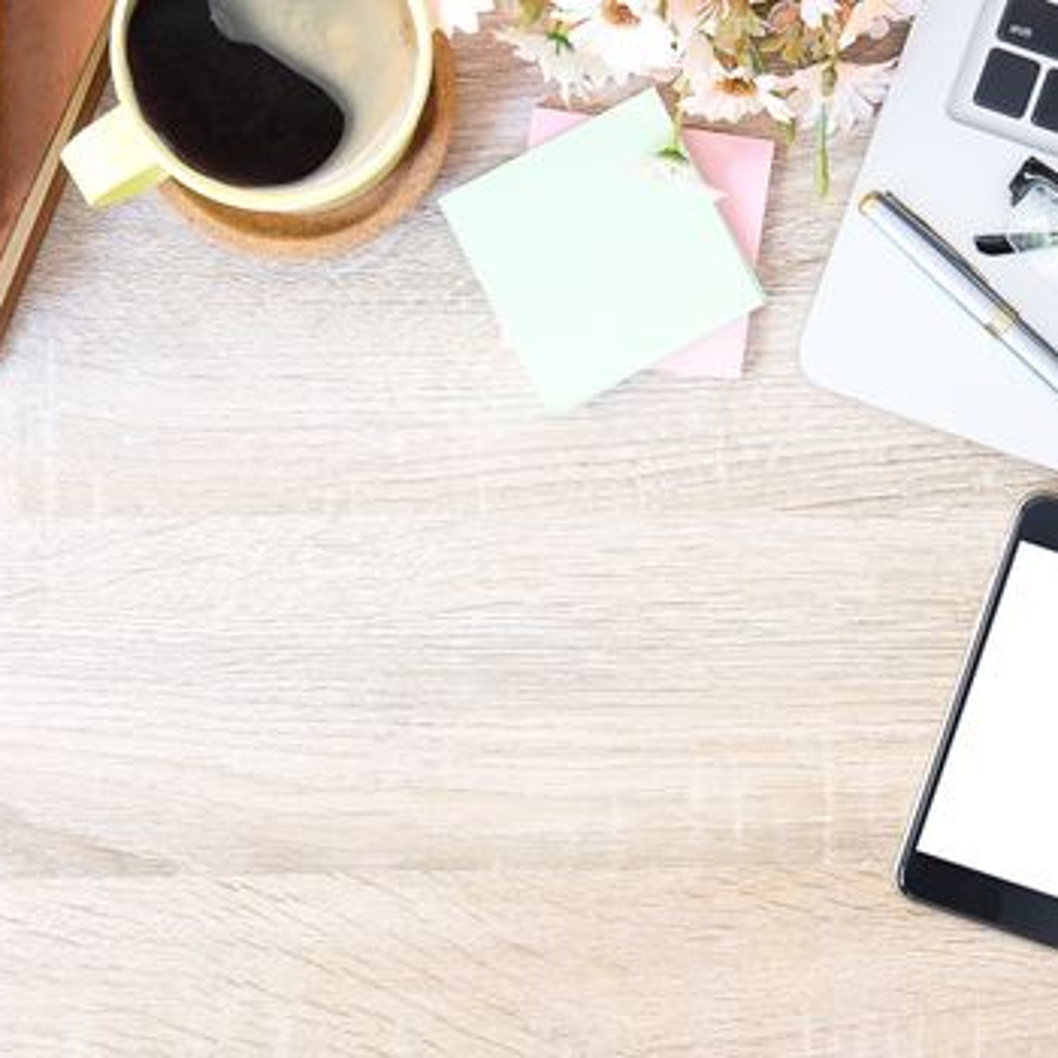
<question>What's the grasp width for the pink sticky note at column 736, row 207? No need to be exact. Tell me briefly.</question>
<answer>76 millimetres, roughly.</answer>
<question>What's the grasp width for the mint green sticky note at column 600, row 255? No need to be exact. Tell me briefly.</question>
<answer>75 millimetres, roughly.</answer>
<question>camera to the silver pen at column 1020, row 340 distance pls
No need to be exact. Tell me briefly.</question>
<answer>Roughly 846 millimetres.</answer>
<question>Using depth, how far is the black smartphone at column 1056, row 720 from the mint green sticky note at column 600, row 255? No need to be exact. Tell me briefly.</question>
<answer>Around 207 millimetres.</answer>
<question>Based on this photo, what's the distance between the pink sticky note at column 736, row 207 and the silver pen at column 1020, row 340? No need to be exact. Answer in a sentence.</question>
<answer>It comes to 99 millimetres.</answer>
